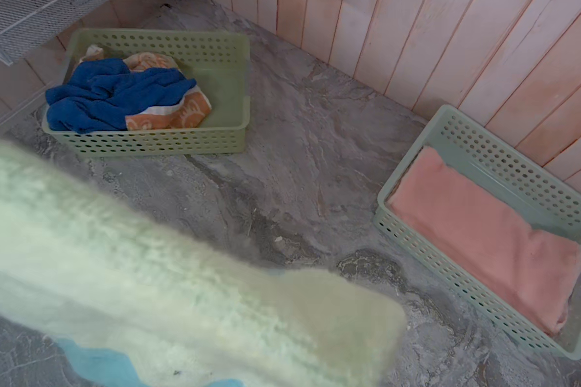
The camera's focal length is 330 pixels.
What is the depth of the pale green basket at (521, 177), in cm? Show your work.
Actual size ≈ 26.5 cm
Opposite edges: (462, 298), (552, 174)
Apparent size = sqrt((552 - 462)^2 + (298 - 174)^2) = 153 px
Depth = focal length * actual size / apparent size = 330 * 26.5 / 153 = 57.2 cm
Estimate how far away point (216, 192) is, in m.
0.56
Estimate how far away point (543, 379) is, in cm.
50.1
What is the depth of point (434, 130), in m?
0.61
